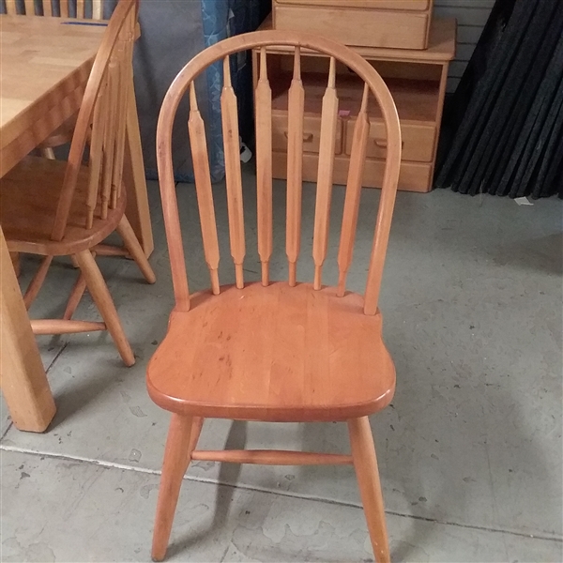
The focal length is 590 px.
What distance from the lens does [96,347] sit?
1.69 m

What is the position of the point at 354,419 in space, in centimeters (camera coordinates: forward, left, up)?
(105, -13, -25)

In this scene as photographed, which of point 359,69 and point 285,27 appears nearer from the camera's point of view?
point 359,69

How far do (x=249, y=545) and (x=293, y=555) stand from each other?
95 mm

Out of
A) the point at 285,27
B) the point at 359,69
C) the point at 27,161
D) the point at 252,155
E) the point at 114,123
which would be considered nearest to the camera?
the point at 359,69

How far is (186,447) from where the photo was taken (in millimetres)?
1112

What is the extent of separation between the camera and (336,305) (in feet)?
3.93

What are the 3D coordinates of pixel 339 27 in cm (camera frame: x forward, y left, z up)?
(203, -20, 87)

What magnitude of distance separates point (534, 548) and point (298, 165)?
0.92 m

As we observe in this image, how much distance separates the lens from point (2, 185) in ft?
5.00

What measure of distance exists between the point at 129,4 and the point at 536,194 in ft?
5.54

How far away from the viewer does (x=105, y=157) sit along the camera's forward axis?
4.44 feet

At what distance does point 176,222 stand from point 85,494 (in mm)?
674

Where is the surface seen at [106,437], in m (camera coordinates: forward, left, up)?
(1.45, 0.43, -0.38)

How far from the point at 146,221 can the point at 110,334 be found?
0.45 metres

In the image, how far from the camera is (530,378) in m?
1.59

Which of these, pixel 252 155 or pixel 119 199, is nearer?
pixel 119 199

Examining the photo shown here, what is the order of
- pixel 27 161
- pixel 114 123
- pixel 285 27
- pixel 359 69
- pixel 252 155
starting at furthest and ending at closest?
pixel 252 155
pixel 285 27
pixel 27 161
pixel 114 123
pixel 359 69

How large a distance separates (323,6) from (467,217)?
0.91m

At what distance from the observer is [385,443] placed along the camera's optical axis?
143 cm

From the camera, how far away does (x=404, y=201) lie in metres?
2.31

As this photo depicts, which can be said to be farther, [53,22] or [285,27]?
[285,27]

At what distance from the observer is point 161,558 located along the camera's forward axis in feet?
3.96
